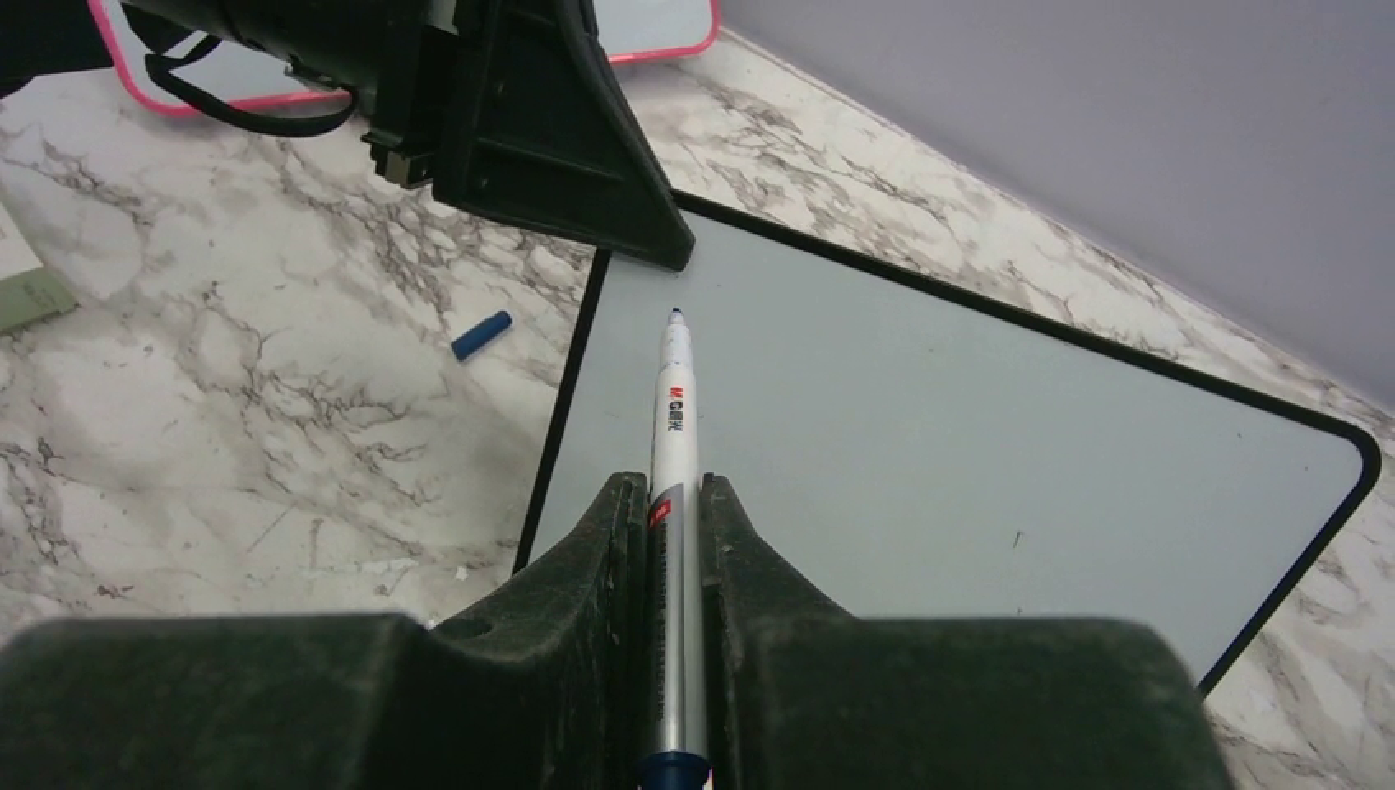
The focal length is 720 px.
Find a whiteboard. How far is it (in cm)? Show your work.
Location: (986, 468)
Edge pixels: (568, 370), (1307, 567)
Apparent span = sqrt((1307 - 568)^2 + (567 - 370)^2) = 765 px
Actual span: about 29.0 cm
Distance = focal length * actual span / apparent span = 720 * 29.0 / 765 = 27.3 cm
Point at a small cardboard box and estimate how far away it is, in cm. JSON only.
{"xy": [37, 297], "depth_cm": 37.6}
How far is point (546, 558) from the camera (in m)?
0.096
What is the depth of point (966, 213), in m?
0.599
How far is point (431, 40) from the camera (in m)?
0.204
